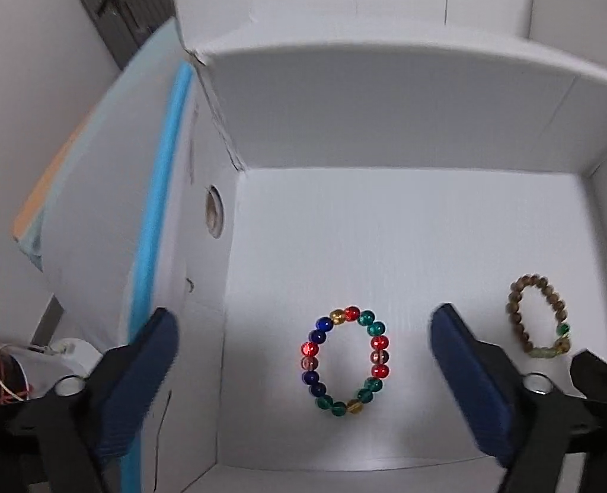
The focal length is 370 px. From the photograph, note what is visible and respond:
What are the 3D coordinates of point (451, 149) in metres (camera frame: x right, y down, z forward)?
(0.111, -0.071, 0.250)

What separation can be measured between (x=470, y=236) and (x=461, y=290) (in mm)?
43

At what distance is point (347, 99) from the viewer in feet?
0.68

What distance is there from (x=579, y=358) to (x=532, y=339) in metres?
0.12

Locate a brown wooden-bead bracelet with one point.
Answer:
[541, 324]

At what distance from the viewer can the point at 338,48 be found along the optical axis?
172mm

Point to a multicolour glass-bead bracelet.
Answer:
[344,359]

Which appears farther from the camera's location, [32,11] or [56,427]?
[32,11]

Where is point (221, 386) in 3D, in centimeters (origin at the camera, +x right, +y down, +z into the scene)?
(-5.5, 9.5, 23.1)

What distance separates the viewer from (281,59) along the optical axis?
179 millimetres

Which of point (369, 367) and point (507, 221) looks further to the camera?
point (507, 221)

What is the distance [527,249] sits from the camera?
0.811 ft

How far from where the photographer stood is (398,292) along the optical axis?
0.24 meters

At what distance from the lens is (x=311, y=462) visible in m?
0.21

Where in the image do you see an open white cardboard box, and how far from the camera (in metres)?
[401, 115], 0.220 metres

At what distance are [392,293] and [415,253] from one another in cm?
3.4

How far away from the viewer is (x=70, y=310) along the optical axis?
29.9 cm

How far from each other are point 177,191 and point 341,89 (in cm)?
11.3

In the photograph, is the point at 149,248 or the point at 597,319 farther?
the point at 597,319

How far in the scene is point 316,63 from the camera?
181 mm
